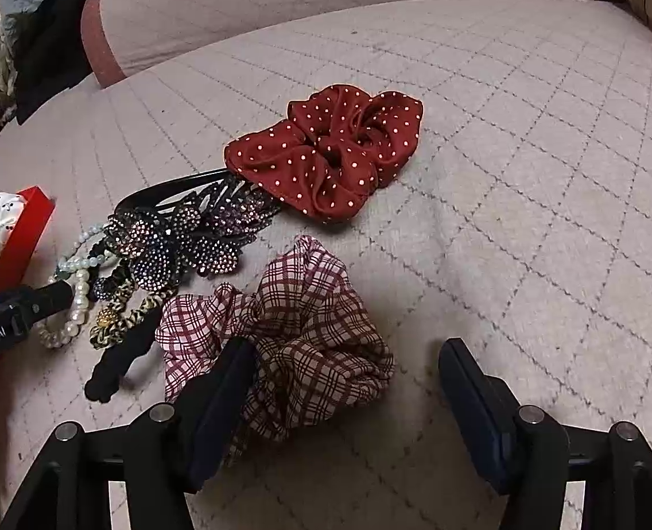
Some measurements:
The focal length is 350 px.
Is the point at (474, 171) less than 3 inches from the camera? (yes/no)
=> no
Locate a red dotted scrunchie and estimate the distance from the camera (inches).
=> (333, 153), 5.5 inches
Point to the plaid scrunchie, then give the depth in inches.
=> (305, 325), 5.0 inches
